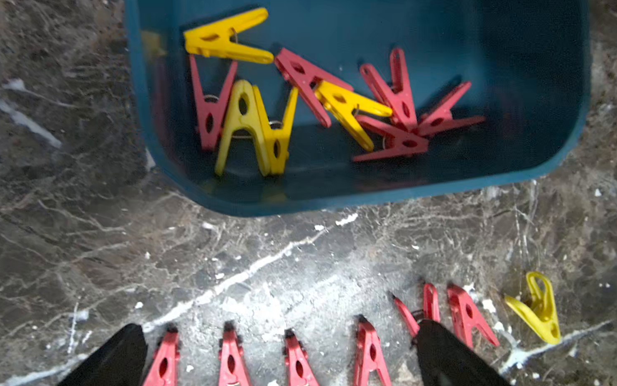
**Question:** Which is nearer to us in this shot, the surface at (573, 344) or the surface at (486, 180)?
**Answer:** The surface at (486, 180).

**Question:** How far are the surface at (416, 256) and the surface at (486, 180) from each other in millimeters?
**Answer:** 90 mm.

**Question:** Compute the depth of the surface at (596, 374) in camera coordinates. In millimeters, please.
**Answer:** 291 mm.

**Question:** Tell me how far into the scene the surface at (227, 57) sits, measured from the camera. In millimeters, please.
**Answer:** 174 mm.

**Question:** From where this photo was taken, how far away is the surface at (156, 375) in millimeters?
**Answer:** 172 mm.

